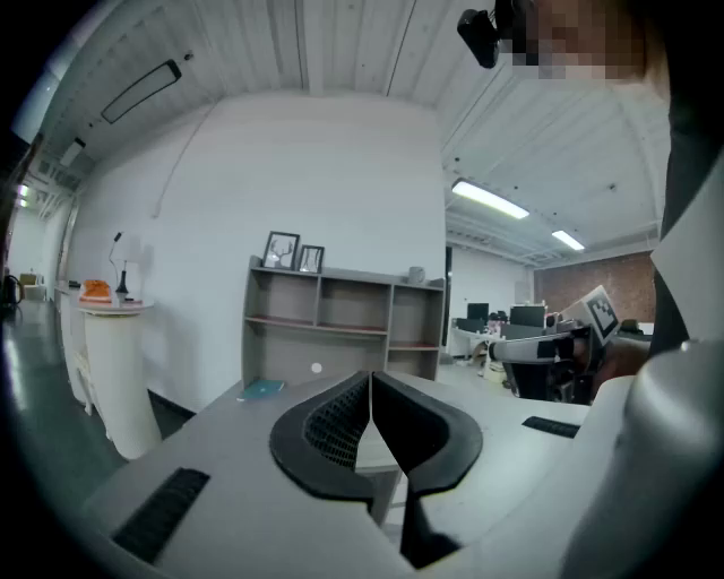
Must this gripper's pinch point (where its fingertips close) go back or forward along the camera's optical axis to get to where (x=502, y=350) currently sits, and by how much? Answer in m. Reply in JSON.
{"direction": "forward", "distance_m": 0.056}

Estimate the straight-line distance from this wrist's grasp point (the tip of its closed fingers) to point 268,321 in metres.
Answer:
0.670

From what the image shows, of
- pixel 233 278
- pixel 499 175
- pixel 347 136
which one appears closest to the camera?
pixel 233 278

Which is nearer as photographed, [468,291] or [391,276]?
[391,276]

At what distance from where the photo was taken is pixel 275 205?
0.796 metres

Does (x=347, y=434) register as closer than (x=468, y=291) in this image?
Yes

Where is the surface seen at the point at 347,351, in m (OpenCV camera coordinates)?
(-0.089, 0.304, 0.802)

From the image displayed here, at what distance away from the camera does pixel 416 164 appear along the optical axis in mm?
937

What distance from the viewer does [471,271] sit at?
3466mm

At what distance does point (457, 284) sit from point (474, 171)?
2.299 meters

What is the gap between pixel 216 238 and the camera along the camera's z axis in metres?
0.737

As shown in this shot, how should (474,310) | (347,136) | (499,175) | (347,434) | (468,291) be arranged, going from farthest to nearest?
(468,291), (474,310), (499,175), (347,136), (347,434)

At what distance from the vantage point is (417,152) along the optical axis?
0.950 m

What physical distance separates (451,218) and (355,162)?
7.726 feet

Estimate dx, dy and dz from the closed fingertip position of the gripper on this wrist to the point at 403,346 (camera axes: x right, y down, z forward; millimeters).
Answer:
(156, 202, 612)

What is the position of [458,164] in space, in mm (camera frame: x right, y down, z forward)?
(1101, -1482, 1623)

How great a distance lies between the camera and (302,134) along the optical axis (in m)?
0.847

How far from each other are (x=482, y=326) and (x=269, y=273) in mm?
3342

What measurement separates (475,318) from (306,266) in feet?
11.191

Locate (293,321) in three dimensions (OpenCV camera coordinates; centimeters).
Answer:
(-32.2, 14.7, 72.0)

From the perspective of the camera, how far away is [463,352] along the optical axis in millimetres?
3527

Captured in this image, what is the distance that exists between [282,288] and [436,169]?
119.7 cm

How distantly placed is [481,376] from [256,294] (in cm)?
373.0

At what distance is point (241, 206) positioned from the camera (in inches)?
30.22

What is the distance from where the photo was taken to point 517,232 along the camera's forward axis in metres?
2.684

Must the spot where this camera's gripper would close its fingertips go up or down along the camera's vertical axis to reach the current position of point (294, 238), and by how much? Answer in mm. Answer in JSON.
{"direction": "up", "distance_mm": 305}

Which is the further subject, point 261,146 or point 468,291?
point 468,291
